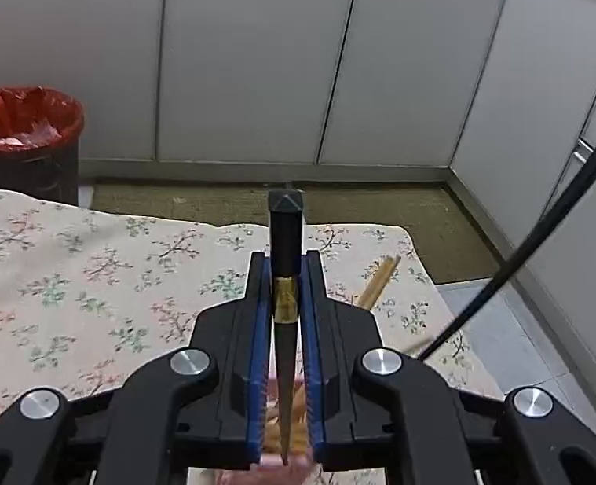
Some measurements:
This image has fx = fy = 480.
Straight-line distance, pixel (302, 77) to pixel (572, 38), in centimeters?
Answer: Roughly 60.0 cm
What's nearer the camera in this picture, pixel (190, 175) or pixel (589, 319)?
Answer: Pixel (589, 319)
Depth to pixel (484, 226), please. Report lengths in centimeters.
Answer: Roughly 121.8 cm
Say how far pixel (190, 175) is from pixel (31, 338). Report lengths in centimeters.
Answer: Roughly 75.9 cm
